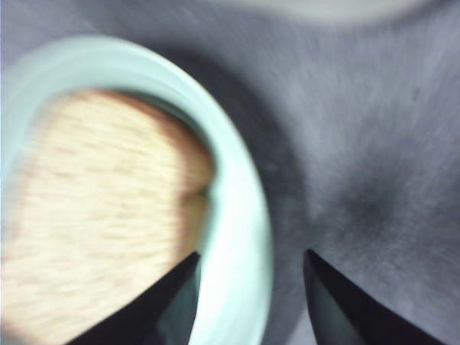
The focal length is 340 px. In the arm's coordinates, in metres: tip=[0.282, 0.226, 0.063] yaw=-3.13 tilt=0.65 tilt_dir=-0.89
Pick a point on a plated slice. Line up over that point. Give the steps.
Plated slice: pixel (98, 218)
Spot straight below the gripper: (284, 255)
Gap right in the picture ≈ -0.088 m
Gap up in the picture ≈ 0.015 m
Picture right, in the arm's axes = (cos(yaw), sin(yaw)) = (cos(-3.13), sin(-3.13)) = (-1.000, -0.012)
Picture up, in the arm's axes = (-sin(yaw), cos(yaw)) = (0.012, -1.000)
Move = gap right * picture right + gap up * picture up = -0.088 * (-1.000, -0.012) + 0.015 * (0.012, -1.000) = (0.088, -0.014) m
New position = tip + move = (0.282, 0.226) + (0.088, -0.014) = (0.370, 0.212) m
Distance to move = sqrt(0.088^2 + (-0.014)^2) = 0.089 m
Lined up before moving (within 0.02 m)? 0.089 >= 0.02, so no
